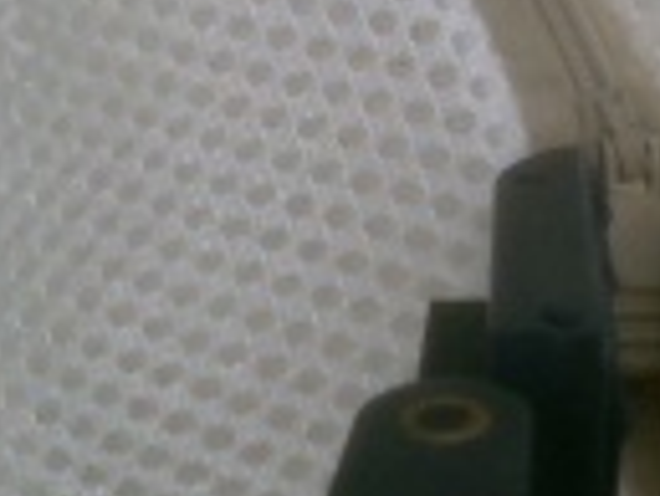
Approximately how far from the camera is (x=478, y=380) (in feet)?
0.240

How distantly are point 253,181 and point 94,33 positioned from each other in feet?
0.088

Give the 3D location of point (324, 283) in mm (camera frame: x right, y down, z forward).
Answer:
(0, 3, 106)

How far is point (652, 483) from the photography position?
0.299 ft

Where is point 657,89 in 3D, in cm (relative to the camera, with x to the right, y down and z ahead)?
(3.1, -1.5, 10.3)

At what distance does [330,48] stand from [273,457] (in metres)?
0.039

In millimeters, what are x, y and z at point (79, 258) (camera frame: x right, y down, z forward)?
(-25, 1, 121)

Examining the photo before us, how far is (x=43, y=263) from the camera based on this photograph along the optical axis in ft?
0.407

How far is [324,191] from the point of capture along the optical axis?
10.8 centimetres

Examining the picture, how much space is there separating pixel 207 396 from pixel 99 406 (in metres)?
0.012

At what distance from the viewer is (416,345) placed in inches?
3.95

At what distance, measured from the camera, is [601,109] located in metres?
0.100

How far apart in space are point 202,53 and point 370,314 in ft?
0.108

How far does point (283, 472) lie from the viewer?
10.5 centimetres

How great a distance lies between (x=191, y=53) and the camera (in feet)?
0.381

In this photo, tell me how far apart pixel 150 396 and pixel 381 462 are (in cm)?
5.0

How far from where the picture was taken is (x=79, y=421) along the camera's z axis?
0.117 meters
